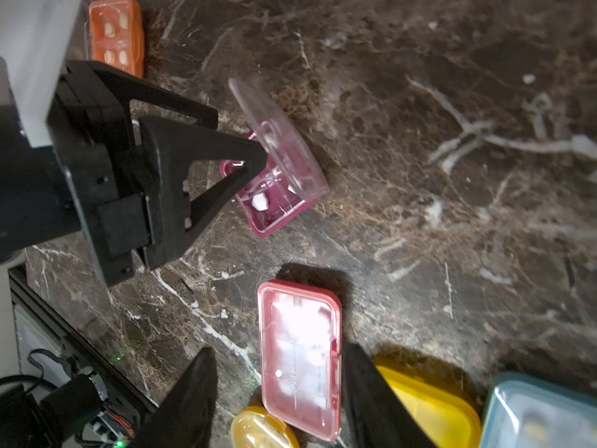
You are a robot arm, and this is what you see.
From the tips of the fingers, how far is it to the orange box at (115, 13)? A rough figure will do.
It's 12 inches.
